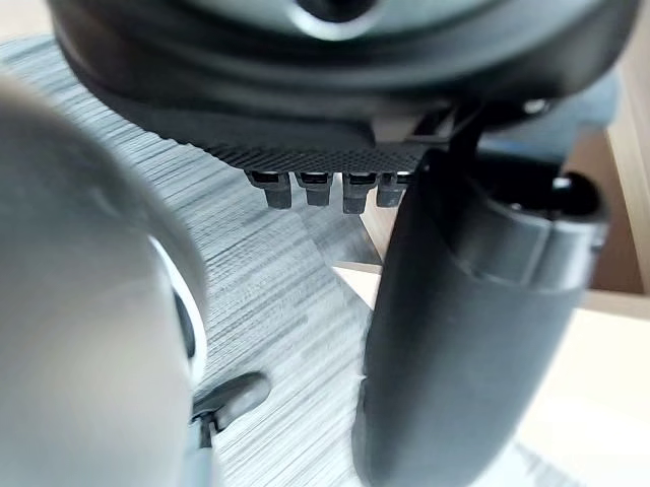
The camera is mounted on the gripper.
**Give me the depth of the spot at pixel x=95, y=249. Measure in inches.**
Close to 4.1 inches.

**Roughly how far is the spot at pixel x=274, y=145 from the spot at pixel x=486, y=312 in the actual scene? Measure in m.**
Somewhere around 0.052 metres.

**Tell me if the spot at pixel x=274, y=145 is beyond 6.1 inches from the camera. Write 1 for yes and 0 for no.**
0

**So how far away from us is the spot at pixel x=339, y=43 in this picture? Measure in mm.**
The camera is 41 millimetres from the spot at pixel x=339, y=43.

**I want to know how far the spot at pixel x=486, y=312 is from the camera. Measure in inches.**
Somewhere near 2.0 inches.

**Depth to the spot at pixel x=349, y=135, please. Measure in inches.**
Somewhere near 2.2 inches.

